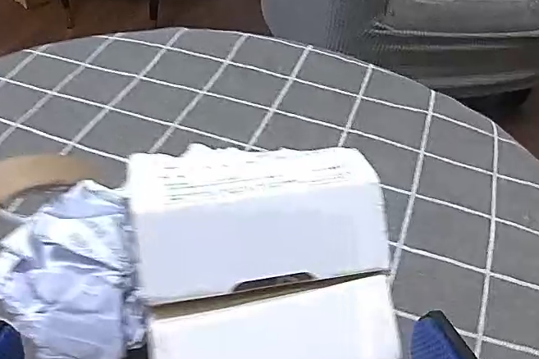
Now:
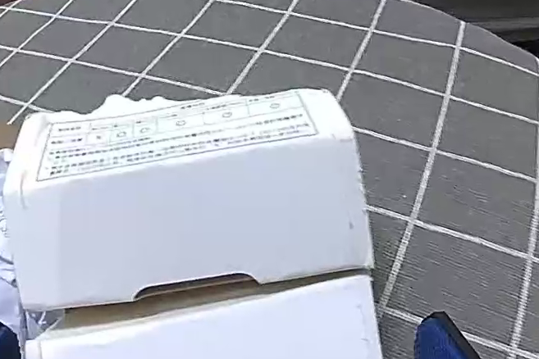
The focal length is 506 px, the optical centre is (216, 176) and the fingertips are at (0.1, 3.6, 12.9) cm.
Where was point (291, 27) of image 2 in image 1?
[295, 91]
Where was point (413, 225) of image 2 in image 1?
[400, 249]
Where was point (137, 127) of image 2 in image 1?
[225, 169]
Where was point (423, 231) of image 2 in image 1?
[409, 253]
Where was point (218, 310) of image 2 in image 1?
[286, 299]
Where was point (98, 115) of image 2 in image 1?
[189, 158]
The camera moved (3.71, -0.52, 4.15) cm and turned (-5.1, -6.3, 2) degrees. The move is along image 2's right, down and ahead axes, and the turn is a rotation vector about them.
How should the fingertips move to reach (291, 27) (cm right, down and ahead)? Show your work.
Same point in image 1: (295, 91)
Lens distortion: small
With the camera's turn undone = (295, 91) rotated by (5.1, 6.3, -2) degrees = (351, 37)
Shift in x = 351 - 291 = 60 px
Pixels from centre = 351 - 216 = 135 px
Depth = (focal length * move right - pixels from centre * move ahead) / shift = (506 * 3.71 - 135 * 4.15) / 60 = (1877.26 - 560.25) / 60 = 1317.01 / 60 = 22.0 cm
Right of the camera ≈ 3.4 cm
Down from the camera ≈ -6.7 cm
Offset = (right, down, depth) - fingertips = (3.4, -6.7, 22.0) - (0.1, 3.6, 12.9) = (3.3, -10.3, 9.1) cm
Between the fingers? no
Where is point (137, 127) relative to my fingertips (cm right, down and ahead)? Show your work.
Same point in image 1: (225, 169)
Lens distortion: small
With the camera's turn undone = (225, 169) rotated by (5.1, 6.3, -2) degrees = (280, 122)
Shift in x = 280 - 137 = 143 px
Pixels from centre = 280 - 216 = 64 px
Depth = (focal length * move right - pixels from centre * move ahead) / shift = (506 * 3.71 - 64 * 4.15) / 143 = (1877.26 - 265.6) / 143 = 1611.66 / 143 = 11.3 cm
Right of the camera = (x - centre x) * depth / focal length = (137 - 216) * 11.3 / 506 = -1.8 cm
Down from the camera = (y - centre y) * depth / focal length = (127 - 176) * 11.3 / 506 = -1.1 cm
Offset = (right, down, depth) - fingertips = (-1.8, -1.1, 11.3) - (0.1, 3.6, 12.9) = (-1.9, -4.7, -1.6) cm
Between the fingers? no
